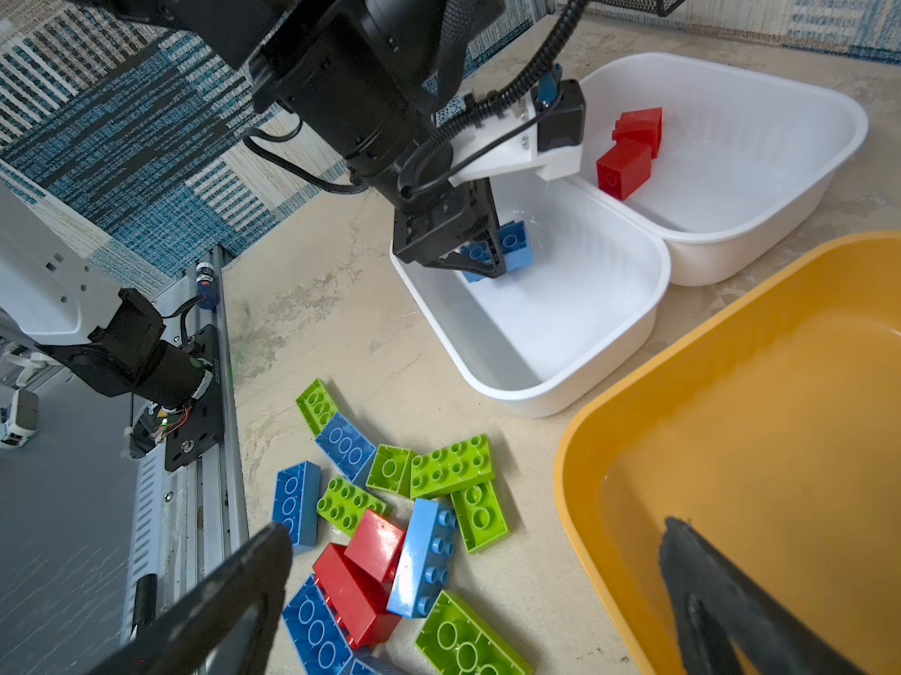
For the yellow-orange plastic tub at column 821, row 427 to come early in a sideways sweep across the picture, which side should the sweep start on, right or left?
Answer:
right
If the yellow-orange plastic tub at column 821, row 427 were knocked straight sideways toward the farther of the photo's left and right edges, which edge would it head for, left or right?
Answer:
left
